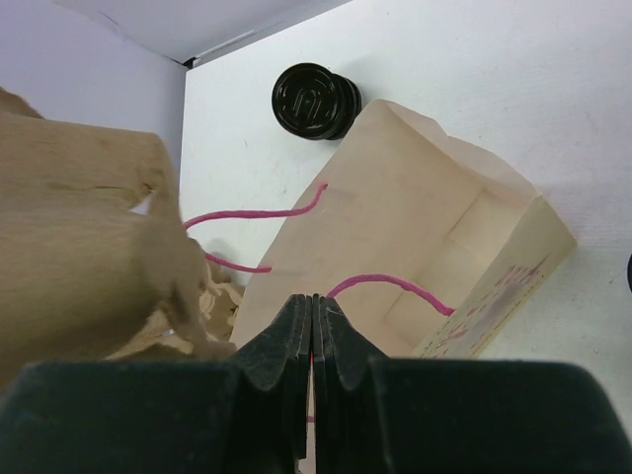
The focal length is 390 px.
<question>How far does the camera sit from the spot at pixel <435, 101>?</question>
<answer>About 0.492 meters.</answer>
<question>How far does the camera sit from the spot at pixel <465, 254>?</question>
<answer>About 0.454 meters.</answer>
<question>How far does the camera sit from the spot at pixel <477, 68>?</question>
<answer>About 0.464 meters.</answer>
